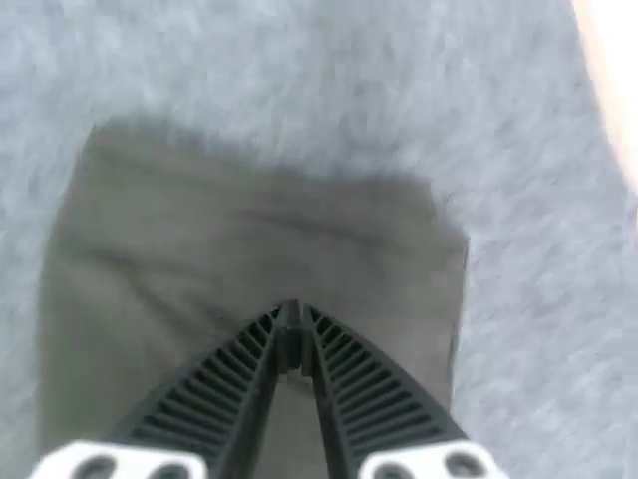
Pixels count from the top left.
Input: Work out how far the spot at (x=373, y=163) is from the camera's viewpoint. I need it in cm.
Output: 20.6 centimeters
Input: Could you figure out which of the spot at (x=395, y=181) and the spot at (x=46, y=150) is farther away?
Output: the spot at (x=395, y=181)
Input: Is the spot at (x=90, y=133) at less than 10 centimeters from the camera?
Output: no
Input: is the spot at (x=470, y=265) more distant from the lens than the spot at (x=175, y=412)
Output: yes
Input: Tell me the distance from the viewpoint to the spot at (x=464, y=32). I need it in cm.
Output: 23.0 centimeters
Input: Give me the direct distance from the spot at (x=395, y=181) to the spot at (x=46, y=150). I need it in cm.
Output: 14.2 centimeters
